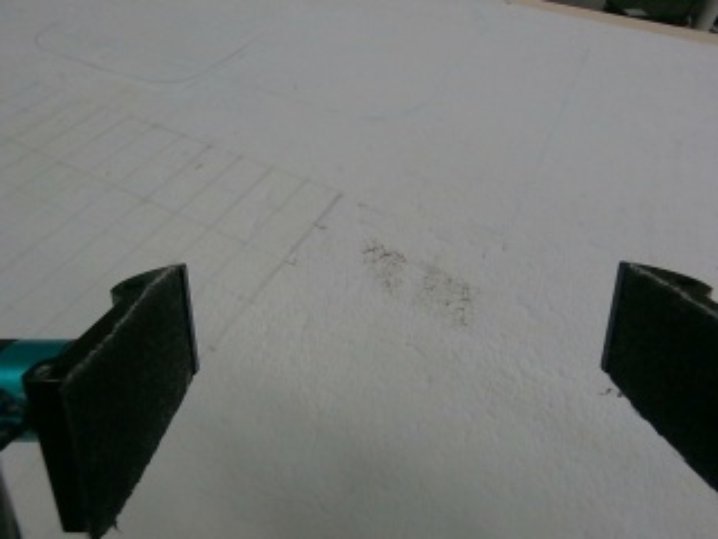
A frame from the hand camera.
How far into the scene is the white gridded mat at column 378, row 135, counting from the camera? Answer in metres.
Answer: 0.258 m
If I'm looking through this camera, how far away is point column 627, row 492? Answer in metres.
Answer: 0.143 m
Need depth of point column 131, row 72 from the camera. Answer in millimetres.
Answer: 300 mm
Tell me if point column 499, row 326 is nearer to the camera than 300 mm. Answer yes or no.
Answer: yes
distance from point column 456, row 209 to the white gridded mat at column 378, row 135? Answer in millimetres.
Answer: 66 mm
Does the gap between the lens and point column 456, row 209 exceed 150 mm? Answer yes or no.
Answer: yes
